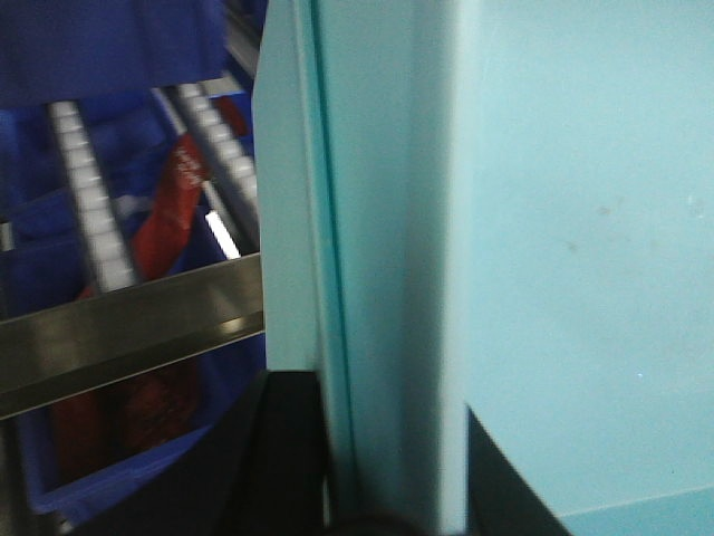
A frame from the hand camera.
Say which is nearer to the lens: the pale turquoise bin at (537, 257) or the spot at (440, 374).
spot at (440, 374)

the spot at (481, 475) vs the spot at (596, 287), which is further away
spot at (596, 287)

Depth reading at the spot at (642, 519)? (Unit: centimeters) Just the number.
22.1

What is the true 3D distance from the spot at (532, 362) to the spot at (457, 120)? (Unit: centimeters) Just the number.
13.4

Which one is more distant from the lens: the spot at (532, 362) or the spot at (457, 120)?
spot at (532, 362)

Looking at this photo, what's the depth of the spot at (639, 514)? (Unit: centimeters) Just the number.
22.1

